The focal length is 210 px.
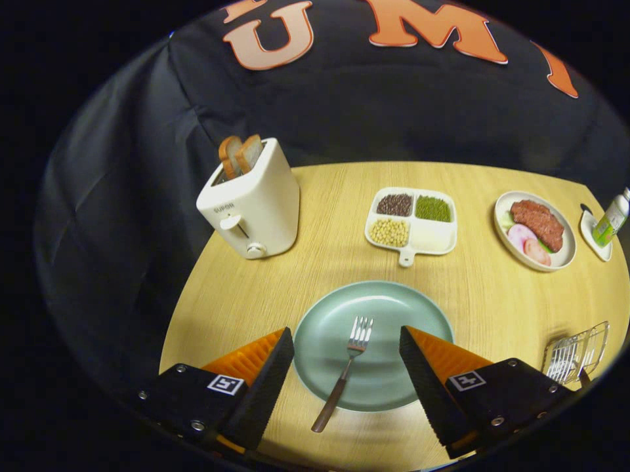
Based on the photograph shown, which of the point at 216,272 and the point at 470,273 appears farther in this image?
the point at 216,272

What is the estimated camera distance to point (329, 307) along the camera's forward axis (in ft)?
0.959

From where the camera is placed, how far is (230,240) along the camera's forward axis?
359 mm

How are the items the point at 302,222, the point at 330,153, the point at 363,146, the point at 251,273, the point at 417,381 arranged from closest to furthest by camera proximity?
the point at 417,381 < the point at 251,273 < the point at 302,222 < the point at 363,146 < the point at 330,153

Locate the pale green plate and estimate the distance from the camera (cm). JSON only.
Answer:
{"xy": [405, 309], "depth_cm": 26.2}

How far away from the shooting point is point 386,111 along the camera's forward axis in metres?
0.460

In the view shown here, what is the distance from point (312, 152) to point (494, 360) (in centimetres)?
78.1

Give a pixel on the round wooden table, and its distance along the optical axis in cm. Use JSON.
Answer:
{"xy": [229, 294], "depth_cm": 38.4}

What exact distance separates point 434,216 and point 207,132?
2.681 feet

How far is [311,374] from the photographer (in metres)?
0.230

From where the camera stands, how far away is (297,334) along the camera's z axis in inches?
10.45

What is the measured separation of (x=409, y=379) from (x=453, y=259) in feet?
0.746

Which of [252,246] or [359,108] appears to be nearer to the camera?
[252,246]

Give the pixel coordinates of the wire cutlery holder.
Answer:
(576,359)

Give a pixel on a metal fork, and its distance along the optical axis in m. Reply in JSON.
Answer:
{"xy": [358, 340], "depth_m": 0.255}

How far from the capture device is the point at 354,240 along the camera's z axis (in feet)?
1.277

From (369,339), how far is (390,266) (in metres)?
0.140

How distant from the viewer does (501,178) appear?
0.388 m

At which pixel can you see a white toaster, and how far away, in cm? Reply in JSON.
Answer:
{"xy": [251, 207], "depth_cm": 30.4}

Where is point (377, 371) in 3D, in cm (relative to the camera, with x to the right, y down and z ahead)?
(7.4, 20.2, 21.7)

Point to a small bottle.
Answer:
(612, 217)

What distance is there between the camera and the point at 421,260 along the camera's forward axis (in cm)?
31.9

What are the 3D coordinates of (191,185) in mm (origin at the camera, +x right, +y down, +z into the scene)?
(-482, -223, 716)
